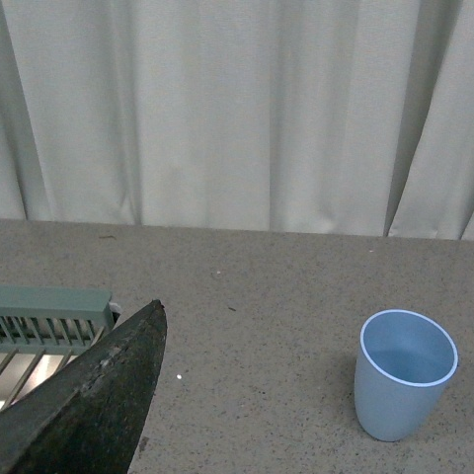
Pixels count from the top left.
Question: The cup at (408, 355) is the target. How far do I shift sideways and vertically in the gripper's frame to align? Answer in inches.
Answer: Go 3.9 in right and 8.2 in down.

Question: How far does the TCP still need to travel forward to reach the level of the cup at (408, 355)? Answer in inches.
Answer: 7.3 in forward.

